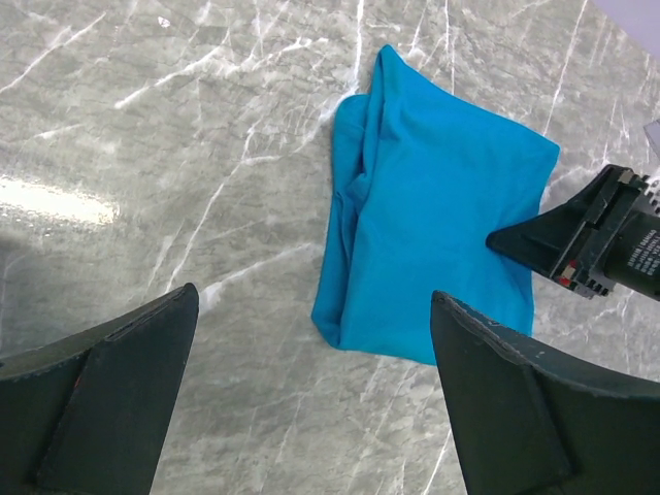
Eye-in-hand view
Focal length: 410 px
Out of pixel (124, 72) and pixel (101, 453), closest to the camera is pixel (101, 453).
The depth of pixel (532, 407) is 7.4cm.
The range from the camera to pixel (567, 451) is 6.4cm.
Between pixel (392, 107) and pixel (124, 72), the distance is 18.2cm.
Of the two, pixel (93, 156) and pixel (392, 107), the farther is pixel (392, 107).
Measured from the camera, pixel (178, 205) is 26.1cm away.
